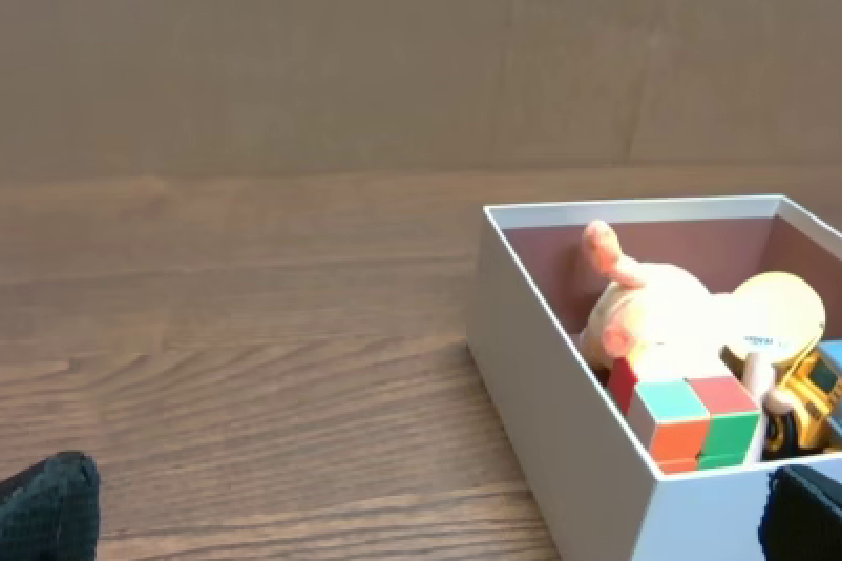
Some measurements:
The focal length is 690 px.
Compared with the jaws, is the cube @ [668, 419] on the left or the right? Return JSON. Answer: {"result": "right"}
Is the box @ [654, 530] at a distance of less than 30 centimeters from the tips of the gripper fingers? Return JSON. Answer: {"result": true}
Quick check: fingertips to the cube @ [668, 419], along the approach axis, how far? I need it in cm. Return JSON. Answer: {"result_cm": 15.8}
